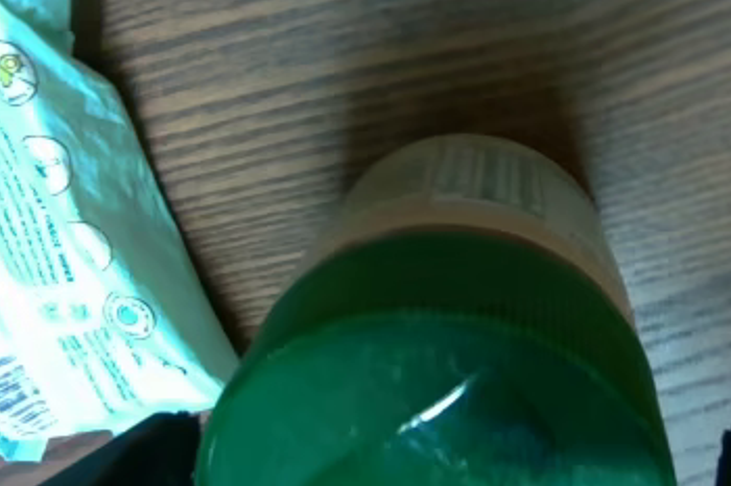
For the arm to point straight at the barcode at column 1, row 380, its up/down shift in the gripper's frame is 3.7 cm down.
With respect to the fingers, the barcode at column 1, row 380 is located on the left.
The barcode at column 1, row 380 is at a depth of 16.5 cm.
